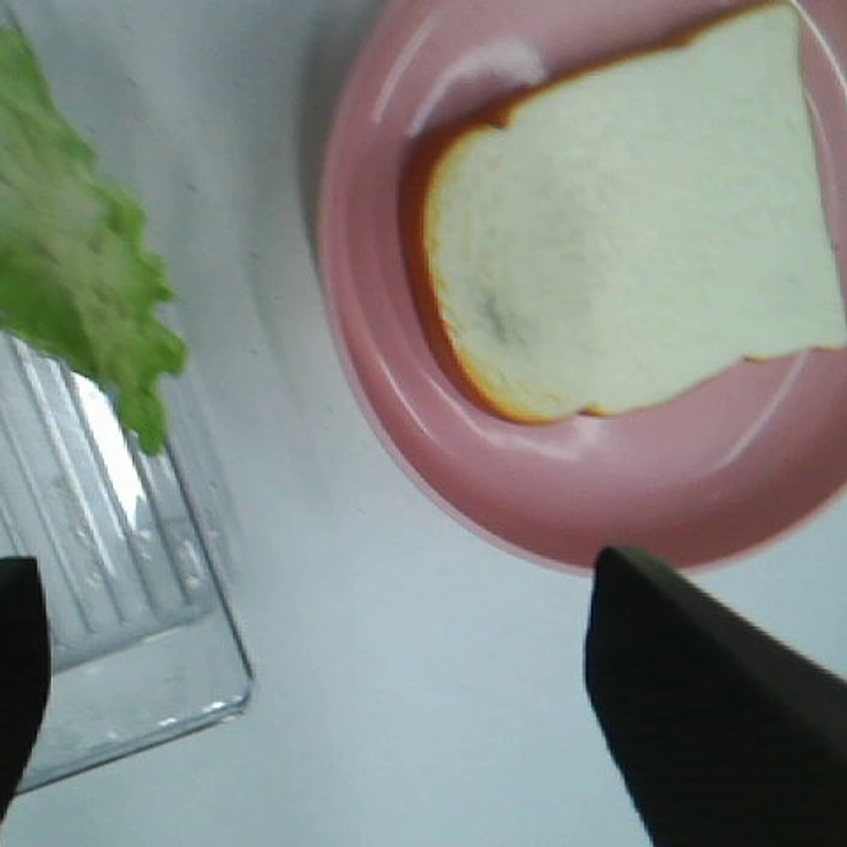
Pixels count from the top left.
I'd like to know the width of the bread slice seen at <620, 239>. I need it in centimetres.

12.8 cm

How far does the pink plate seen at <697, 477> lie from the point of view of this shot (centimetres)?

30.4 cm

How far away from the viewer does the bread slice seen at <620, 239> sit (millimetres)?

263 mm

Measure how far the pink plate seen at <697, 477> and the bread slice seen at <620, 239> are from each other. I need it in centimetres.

9.6 cm

